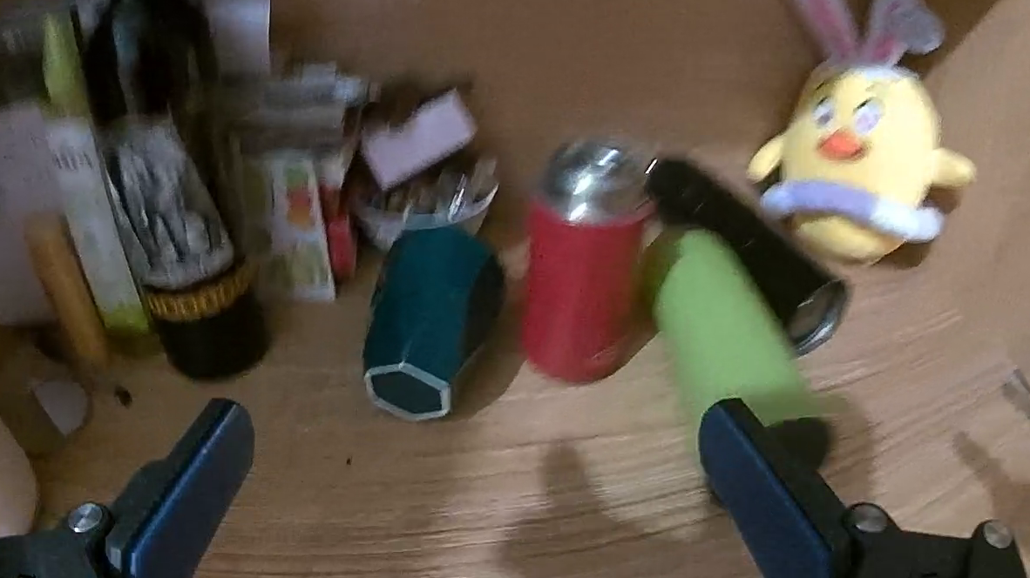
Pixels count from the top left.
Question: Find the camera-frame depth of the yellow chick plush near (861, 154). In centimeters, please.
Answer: Its depth is about 34cm.

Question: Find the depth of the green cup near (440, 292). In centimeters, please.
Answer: Its depth is about 27cm.

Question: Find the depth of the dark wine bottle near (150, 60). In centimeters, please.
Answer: Its depth is about 19cm.

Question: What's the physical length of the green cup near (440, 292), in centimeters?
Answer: It's 10cm long.

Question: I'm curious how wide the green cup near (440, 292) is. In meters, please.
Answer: I'd say 0.06m.

